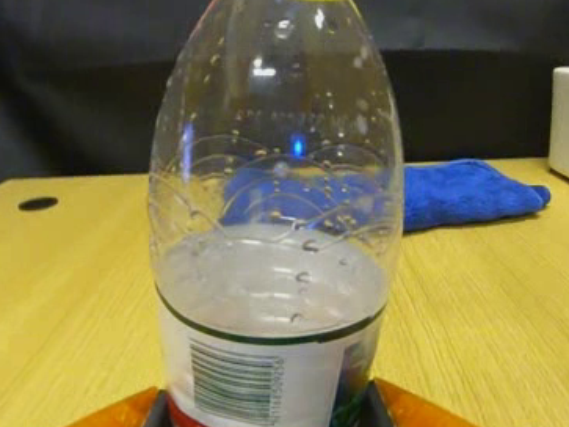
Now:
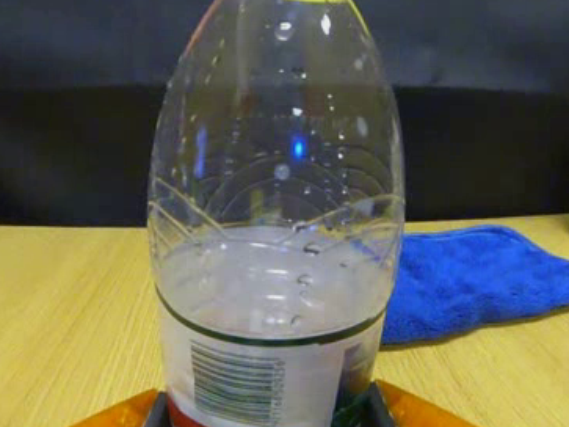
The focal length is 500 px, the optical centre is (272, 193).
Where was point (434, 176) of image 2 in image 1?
[423, 125]
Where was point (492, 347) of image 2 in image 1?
[439, 237]
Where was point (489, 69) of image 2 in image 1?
[467, 35]
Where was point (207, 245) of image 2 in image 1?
moved
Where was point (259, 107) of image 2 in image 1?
moved
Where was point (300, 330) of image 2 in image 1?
moved
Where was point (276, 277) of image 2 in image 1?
moved
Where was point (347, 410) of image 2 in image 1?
on the gripper
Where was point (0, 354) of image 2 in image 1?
[86, 248]
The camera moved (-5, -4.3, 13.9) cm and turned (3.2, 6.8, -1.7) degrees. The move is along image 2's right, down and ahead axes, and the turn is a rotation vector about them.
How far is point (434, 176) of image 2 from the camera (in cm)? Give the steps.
Same point in image 1: (423, 125)
Lens distortion: too large to triangulate
Depth ≈ 54.5 cm
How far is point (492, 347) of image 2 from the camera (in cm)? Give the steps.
Same point in image 1: (439, 237)
Lens distortion: too large to triangulate
Depth ≈ 29.0 cm
